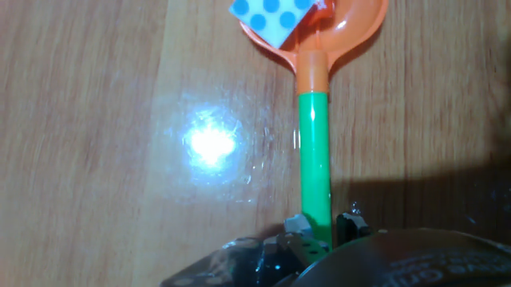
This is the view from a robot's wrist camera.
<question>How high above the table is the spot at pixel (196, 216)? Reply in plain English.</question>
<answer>The spot at pixel (196, 216) is 0 mm above the table.</answer>
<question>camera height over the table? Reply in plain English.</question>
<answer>The camera is 262 mm above the table.</answer>
